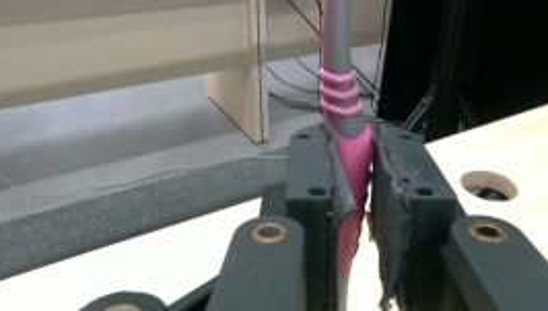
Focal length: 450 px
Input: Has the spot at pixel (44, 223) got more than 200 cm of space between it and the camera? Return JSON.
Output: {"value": false}
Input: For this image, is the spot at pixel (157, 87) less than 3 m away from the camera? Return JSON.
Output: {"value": true}
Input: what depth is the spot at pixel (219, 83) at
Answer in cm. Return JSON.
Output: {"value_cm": 196.2}
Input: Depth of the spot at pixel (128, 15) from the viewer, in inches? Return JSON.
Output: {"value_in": 53.5}
